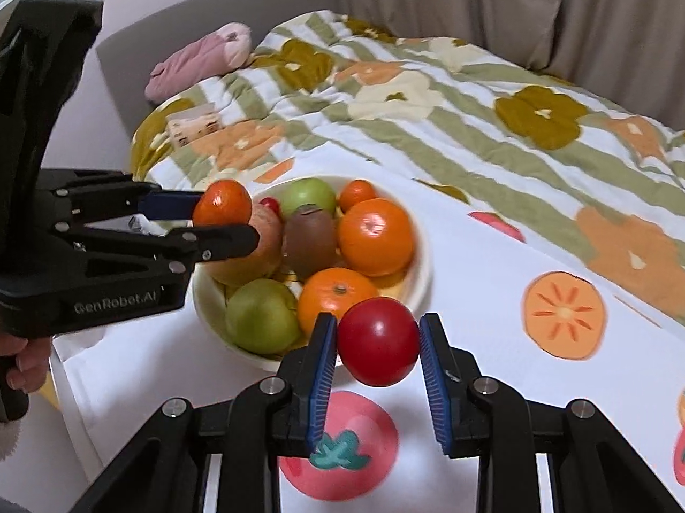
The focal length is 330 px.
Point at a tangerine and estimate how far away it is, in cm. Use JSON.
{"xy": [375, 234], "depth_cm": 24.1}
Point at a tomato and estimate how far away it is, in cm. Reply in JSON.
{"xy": [378, 331], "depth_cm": 10.7}
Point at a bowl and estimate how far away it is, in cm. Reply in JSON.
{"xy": [208, 295], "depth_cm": 24.8}
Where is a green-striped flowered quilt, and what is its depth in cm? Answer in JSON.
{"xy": [631, 199], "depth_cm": 52.2}
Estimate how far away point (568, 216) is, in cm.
52.7
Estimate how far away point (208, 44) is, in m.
0.83
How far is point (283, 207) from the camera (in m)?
0.28
